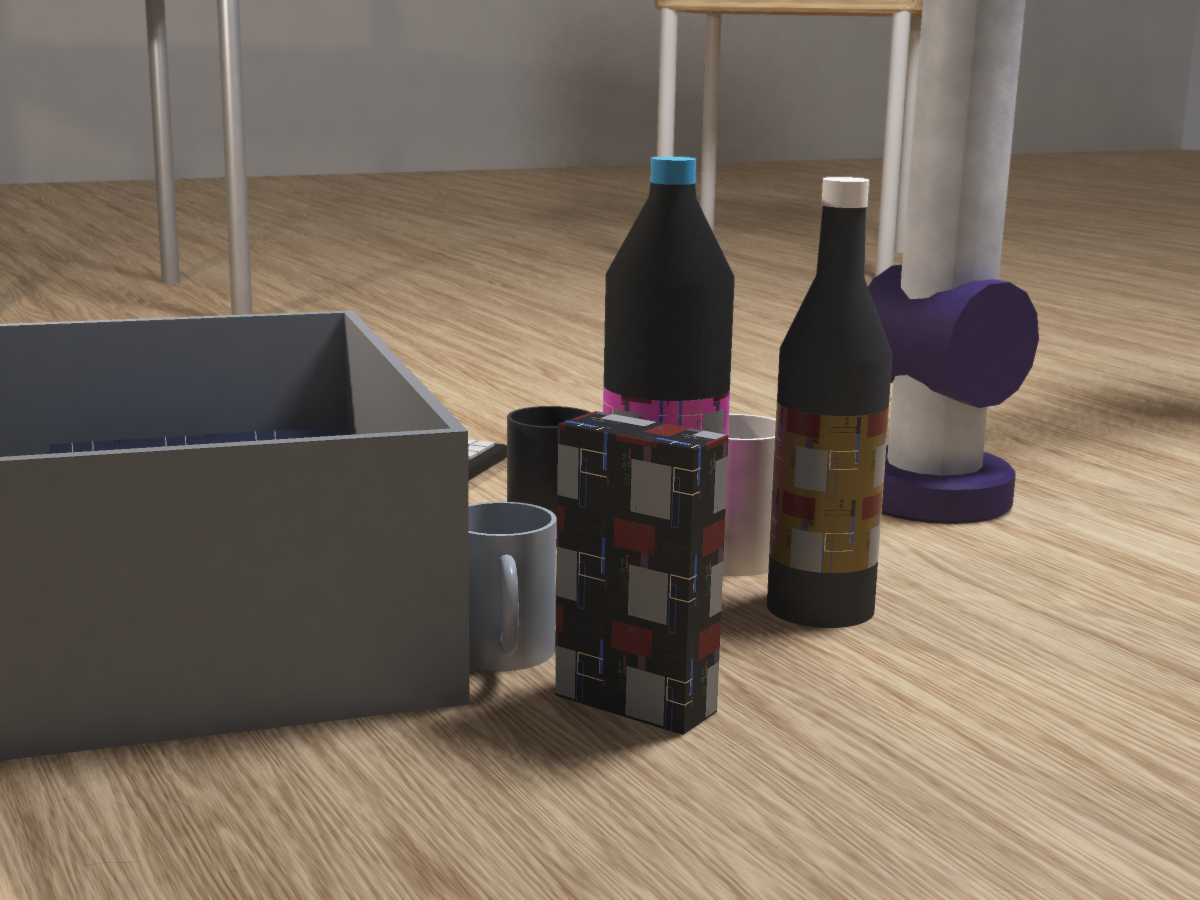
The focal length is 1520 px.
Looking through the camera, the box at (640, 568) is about 872 mm away.
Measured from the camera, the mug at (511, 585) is 917 mm away.
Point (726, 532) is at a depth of 1134 mm.
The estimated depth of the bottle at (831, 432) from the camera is 1008 mm.
